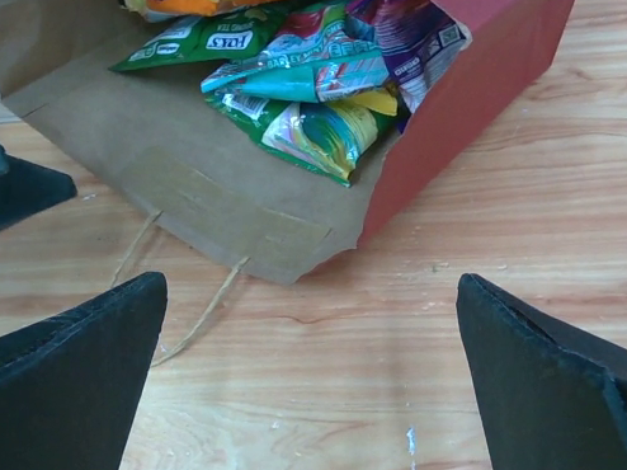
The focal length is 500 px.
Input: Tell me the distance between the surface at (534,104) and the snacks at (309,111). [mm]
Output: In the real scene, the surface at (534,104) and the snacks at (309,111) are separated by 173mm, point to point.
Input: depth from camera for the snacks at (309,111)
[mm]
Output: Relative to the camera, the snacks at (309,111) sit at a depth of 345mm.
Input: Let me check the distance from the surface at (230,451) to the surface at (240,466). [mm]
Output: The distance separating the surface at (230,451) and the surface at (240,466) is roughly 10mm.
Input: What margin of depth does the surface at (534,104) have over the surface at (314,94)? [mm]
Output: The depth gap between the surface at (314,94) and the farther surface at (534,104) is 52mm.
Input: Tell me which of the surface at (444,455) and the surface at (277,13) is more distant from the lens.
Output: Of the pair the surface at (444,455) and the surface at (277,13), the one farther out is the surface at (277,13).
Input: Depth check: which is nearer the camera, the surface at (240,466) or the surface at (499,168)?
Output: Between the surface at (499,168) and the surface at (240,466), the nearer to the camera turns out to be the surface at (240,466).
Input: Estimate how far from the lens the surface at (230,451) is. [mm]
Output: The surface at (230,451) is at a depth of 282mm.
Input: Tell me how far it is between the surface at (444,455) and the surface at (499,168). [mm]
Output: The straight-line distance between the surface at (444,455) and the surface at (499,168) is 194mm.
